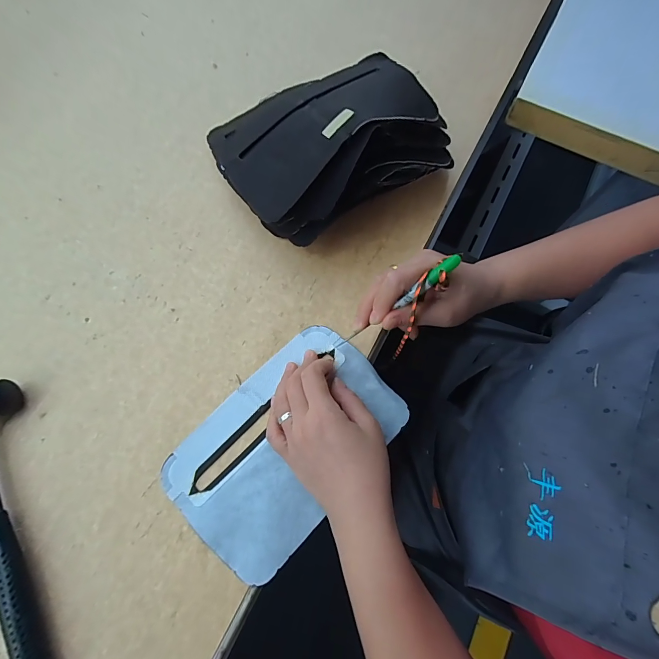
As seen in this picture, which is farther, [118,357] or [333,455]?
[118,357]

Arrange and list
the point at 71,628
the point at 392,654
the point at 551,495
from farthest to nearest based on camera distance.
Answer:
the point at 71,628, the point at 392,654, the point at 551,495

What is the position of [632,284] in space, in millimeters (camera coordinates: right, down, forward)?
(197, -29, 217)

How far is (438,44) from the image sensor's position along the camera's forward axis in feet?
1.409

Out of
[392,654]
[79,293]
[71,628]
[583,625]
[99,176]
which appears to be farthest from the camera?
[99,176]

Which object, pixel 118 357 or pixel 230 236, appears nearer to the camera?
pixel 118 357

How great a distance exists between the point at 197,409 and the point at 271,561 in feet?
0.460

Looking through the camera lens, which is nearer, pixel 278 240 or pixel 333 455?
pixel 333 455

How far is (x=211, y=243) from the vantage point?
361 mm

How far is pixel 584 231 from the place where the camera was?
303 mm

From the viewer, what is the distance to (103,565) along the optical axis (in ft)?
0.890

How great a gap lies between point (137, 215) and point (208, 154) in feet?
0.333

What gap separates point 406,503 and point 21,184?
578 millimetres

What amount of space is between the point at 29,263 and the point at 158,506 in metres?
0.277

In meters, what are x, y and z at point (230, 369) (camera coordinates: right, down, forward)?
(-0.091, 0.038, 0.320)

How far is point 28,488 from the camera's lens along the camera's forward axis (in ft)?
0.965

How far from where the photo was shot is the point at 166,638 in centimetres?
25.0

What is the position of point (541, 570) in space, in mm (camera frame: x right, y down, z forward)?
(112, 128, 172)

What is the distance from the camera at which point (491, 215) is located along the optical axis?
1.139 meters

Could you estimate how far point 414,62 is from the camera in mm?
418

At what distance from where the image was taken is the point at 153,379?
1.053 ft

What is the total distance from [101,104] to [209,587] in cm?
50.5

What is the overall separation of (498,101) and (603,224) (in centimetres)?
19.6
